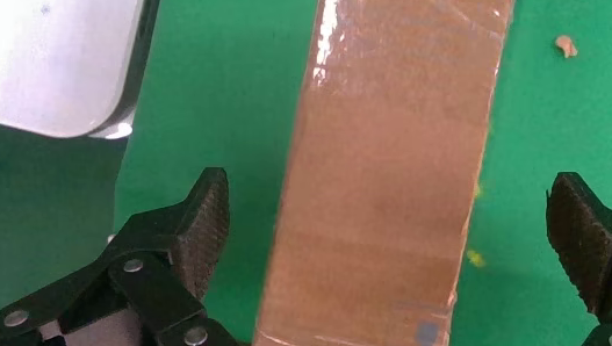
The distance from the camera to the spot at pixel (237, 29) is 39 cm.
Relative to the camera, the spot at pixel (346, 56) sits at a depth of 14 cm.
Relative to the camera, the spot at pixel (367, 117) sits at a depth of 14 cm.
